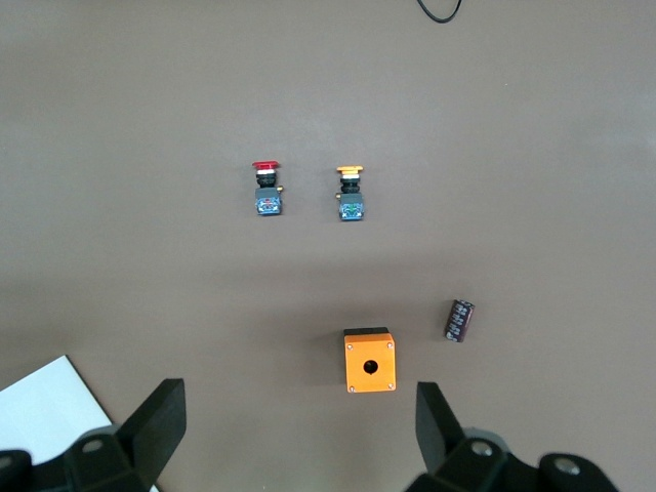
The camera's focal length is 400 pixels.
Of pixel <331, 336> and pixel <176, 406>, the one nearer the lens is pixel <176, 406>.
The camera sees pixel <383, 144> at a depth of 604 millimetres.
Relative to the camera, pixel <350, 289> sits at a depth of 635 millimetres.
